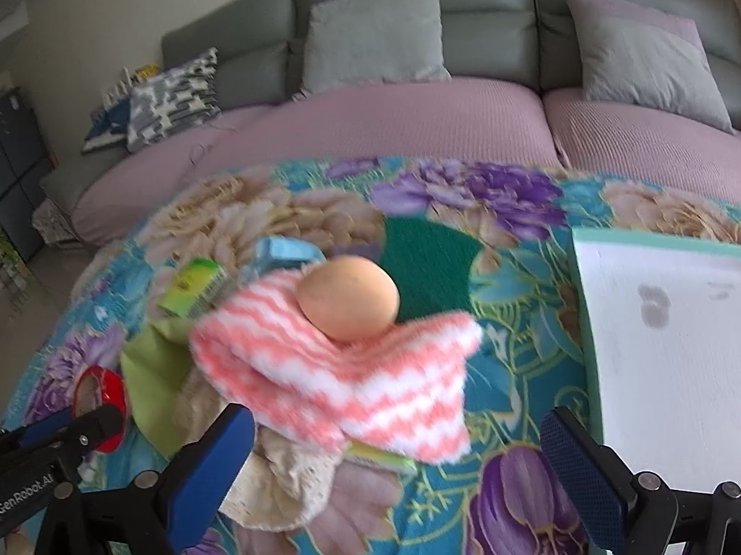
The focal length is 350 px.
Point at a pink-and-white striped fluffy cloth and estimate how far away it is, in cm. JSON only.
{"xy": [343, 386], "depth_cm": 13.4}
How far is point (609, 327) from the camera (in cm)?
20.5
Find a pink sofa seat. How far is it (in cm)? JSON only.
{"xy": [388, 123], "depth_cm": 51.2}
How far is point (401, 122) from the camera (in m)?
0.51
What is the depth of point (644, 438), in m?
0.15
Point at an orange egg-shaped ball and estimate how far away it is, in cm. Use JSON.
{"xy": [348, 297], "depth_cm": 16.2}
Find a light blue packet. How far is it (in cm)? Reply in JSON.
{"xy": [282, 252], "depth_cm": 21.9}
